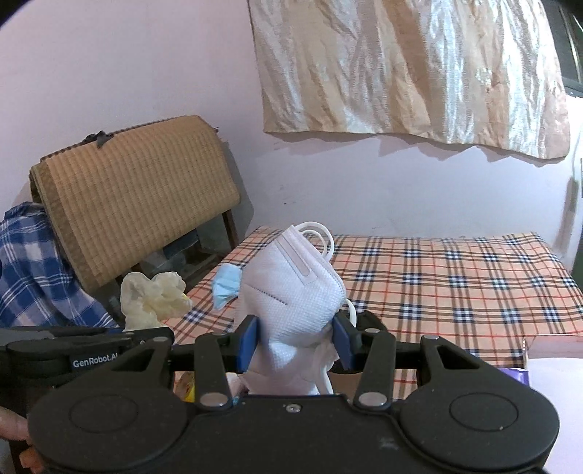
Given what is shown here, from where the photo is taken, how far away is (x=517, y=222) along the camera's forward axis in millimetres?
822

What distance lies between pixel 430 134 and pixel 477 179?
0.254m

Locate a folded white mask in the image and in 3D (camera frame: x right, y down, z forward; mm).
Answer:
(291,288), at (-2, 17, 139)

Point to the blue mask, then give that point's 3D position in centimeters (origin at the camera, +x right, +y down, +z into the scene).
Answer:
(225, 285), at (-13.1, 5.5, 50.0)

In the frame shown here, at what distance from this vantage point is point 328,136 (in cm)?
101.0

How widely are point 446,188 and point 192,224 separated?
98.8 centimetres

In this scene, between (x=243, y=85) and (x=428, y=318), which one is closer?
(x=428, y=318)

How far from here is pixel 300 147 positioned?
1.086 metres

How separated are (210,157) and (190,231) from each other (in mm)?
311

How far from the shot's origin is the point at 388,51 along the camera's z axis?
0.726 meters

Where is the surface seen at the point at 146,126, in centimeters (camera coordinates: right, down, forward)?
(-57.5, -50.5, 84.8)

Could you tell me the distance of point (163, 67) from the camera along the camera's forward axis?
1073 mm

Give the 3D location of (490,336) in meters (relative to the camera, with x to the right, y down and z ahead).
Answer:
(0.313, 0.127, 0.334)

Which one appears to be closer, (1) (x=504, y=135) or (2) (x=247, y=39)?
(1) (x=504, y=135)

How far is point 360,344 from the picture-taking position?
0.320 feet

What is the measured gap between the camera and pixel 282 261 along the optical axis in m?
0.153

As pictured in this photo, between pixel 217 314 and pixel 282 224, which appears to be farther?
pixel 282 224

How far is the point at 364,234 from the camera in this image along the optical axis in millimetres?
1157

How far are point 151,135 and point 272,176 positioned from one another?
577 millimetres
